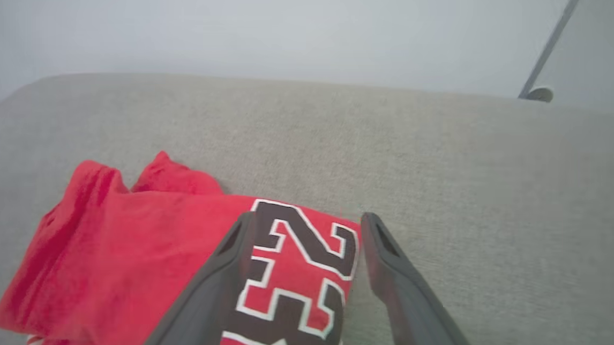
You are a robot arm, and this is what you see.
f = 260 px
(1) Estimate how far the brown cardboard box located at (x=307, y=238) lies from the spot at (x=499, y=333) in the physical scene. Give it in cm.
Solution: I don't see the brown cardboard box anywhere in the frame.
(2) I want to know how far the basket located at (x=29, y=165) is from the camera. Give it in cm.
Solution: This photo doesn't show any basket.
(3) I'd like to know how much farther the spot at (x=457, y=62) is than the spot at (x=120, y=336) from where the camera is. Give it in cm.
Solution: That's about 30 centimetres.
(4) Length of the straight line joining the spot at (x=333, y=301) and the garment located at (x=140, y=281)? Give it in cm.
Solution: I get 11 centimetres.
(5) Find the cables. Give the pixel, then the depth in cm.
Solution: I can't see the cables here.
